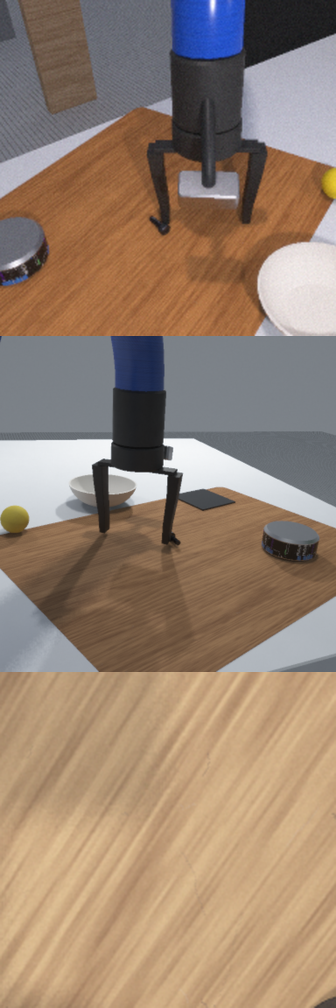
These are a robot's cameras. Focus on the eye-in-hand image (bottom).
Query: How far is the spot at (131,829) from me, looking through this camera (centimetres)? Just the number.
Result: 11.5
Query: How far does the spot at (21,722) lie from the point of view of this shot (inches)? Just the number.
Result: 4.2
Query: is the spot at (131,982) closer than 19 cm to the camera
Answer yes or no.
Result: yes
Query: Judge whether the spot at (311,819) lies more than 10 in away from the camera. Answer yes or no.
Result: no
